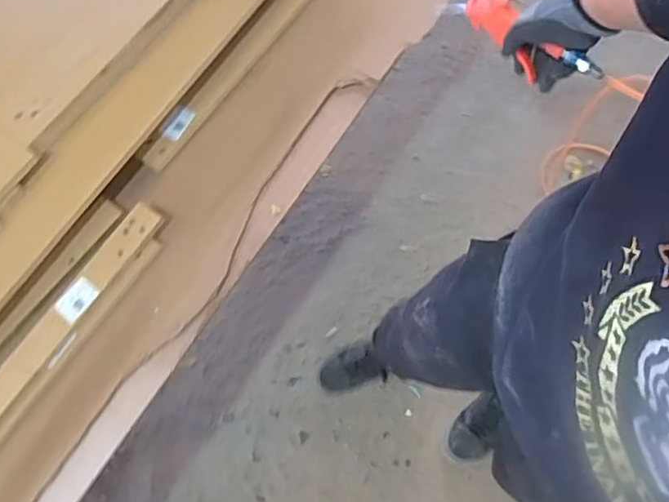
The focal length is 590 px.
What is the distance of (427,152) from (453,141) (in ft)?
0.272

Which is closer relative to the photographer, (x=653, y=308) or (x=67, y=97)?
(x=653, y=308)

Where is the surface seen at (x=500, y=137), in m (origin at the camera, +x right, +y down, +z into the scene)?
(0.449, -0.310, 1.585)

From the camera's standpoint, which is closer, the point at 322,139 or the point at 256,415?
the point at 322,139

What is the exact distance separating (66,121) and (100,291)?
0.277 meters

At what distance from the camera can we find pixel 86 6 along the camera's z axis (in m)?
0.994

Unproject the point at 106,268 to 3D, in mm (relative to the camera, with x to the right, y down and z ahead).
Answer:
(-356, 26, 930)

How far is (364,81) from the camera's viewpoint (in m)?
1.021

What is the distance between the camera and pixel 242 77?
1035mm

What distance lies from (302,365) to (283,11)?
83.7cm

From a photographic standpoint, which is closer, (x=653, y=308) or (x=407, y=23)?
(x=653, y=308)

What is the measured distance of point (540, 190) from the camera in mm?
1525

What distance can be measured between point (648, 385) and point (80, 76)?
93.0cm

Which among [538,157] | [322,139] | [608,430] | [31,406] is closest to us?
[608,430]

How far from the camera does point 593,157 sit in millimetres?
1532

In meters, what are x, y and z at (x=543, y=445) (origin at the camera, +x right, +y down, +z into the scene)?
(0.160, 0.147, 0.465)

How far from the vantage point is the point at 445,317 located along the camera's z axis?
2.164ft

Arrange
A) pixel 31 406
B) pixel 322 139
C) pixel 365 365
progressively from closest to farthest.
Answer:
pixel 31 406 < pixel 322 139 < pixel 365 365

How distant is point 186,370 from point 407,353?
2.671ft

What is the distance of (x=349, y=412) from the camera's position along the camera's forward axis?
4.731 feet

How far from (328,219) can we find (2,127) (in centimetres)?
81.1

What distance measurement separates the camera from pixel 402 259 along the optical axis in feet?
4.957

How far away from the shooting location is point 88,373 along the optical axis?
923 mm
